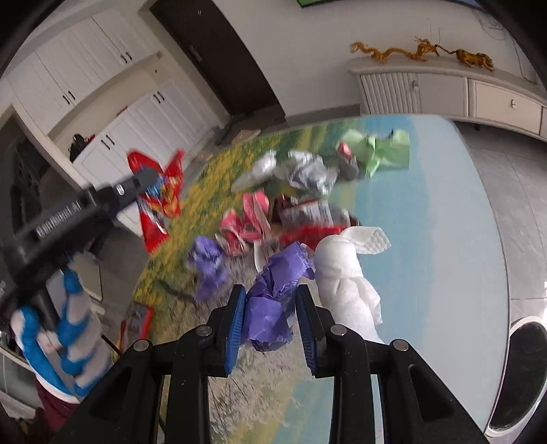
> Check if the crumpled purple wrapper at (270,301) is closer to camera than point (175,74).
Yes.
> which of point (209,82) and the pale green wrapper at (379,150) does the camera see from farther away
Point (209,82).
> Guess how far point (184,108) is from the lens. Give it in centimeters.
182.4 centimeters.
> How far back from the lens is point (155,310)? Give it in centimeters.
30.9 centimeters.
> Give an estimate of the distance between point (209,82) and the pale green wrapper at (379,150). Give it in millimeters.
2462 millimeters.
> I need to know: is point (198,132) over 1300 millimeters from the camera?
Yes.
